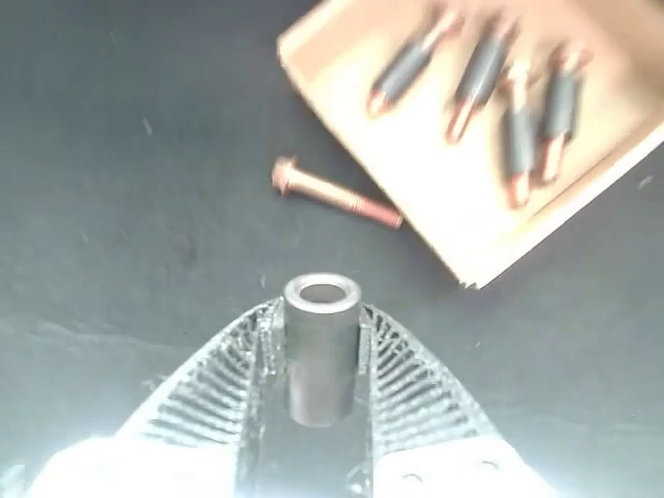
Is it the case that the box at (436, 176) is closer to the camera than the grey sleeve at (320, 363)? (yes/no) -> no
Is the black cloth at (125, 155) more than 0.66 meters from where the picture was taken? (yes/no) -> no
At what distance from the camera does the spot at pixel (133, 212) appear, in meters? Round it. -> 0.28
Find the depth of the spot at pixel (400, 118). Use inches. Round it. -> 10
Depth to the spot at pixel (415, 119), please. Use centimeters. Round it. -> 26
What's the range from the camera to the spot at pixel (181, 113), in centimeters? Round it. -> 28
